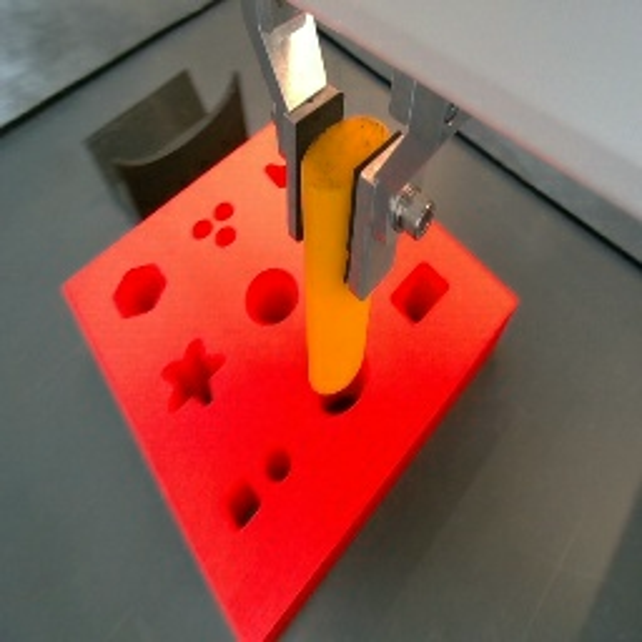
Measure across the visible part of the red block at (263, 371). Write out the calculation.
Physical span: about 23.4 cm
Opposite edges: (109, 250), (395, 475)
Span in the image = sqrt((395 - 109)^2 + (475 - 250)^2) = 364 px
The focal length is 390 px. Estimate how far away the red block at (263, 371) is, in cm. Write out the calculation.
Depth = focal length * physical span / span in the image = 390 * 23.4 / 364 = 25.1 cm
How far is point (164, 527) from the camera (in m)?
0.257
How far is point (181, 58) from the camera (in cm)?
47.8
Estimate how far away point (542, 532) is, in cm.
24.8
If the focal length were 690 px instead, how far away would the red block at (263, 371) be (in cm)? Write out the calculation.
Depth = focal length * physical span / span in the image = 690 * 23.4 / 364 = 44.4 cm
